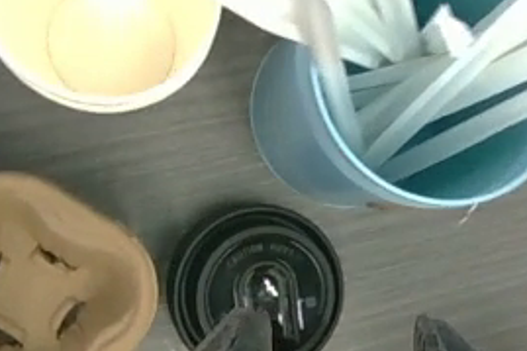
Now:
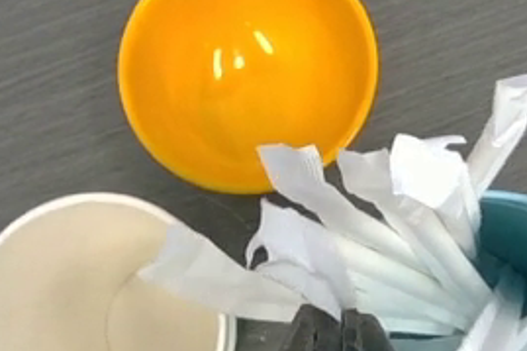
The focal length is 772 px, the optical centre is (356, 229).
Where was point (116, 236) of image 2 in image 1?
out of view
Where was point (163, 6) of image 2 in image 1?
out of view
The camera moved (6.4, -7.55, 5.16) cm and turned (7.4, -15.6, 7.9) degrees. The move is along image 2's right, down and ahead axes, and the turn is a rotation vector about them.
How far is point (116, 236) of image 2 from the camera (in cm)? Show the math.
Same point in image 1: out of view, so can't triangulate
Depth: about 28.5 cm
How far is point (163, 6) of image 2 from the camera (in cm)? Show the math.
Same point in image 1: out of view, so can't triangulate
Depth: about 34.0 cm
